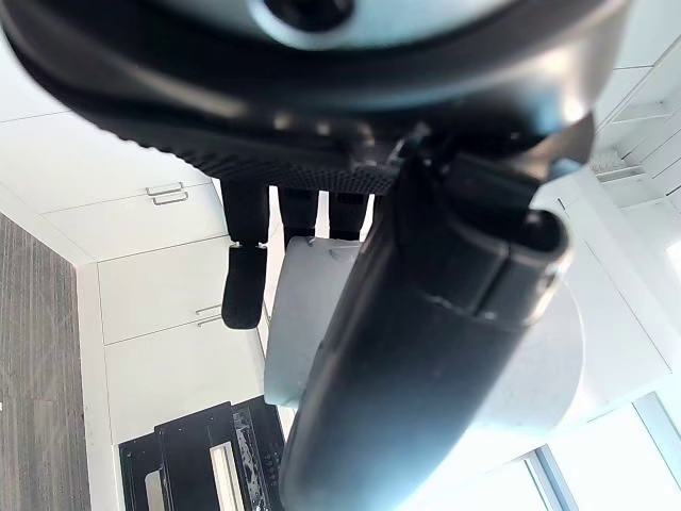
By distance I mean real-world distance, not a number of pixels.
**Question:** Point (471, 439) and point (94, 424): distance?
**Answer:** 1.719m

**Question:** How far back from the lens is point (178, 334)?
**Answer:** 1.479m

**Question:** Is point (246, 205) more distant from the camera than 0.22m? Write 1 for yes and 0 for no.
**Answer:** 0

